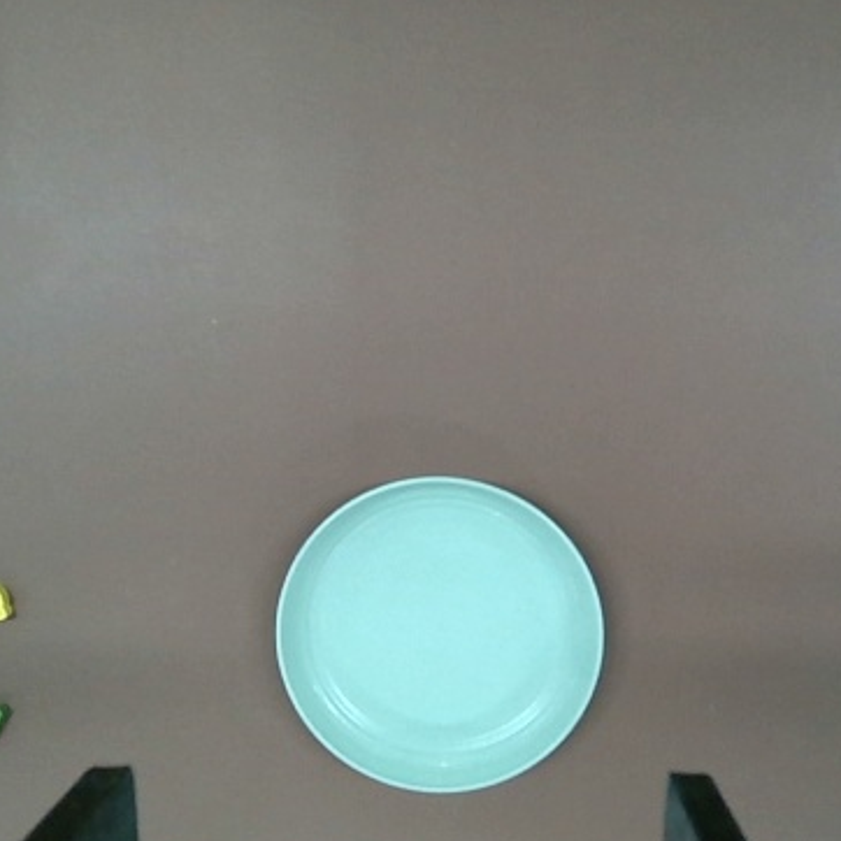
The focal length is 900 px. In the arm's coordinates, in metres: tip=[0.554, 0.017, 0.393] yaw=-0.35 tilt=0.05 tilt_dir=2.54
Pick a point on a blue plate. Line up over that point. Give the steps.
Blue plate: at (440, 614)
Where the gripper would land: (473, 498)
Error right in the picture ≈ -0.022 m
Error up in the picture ≈ -0.075 m
Picture right, in the arm's axes = (cos(yaw), sin(yaw)) = (cos(-0.35), sin(-0.35)) = (0.939, -0.343)
Picture up, in the arm's axes = (-sin(yaw), cos(yaw)) = (0.343, 0.939)
Move = error right * picture right + error up * picture up = -0.022 * (0.939, -0.343) + (-0.075) * (0.343, 0.939) = (-0.046, -0.063) m
Target = tip + move = (0.554, 0.017) + (-0.046, -0.063) = (0.508, -0.046) m
Length of the move = sqrt((-0.046)^2 + (-0.063)^2) = 0.078 m
Lined up already (within 0.02 m)? 0.078 >= 0.02, so no
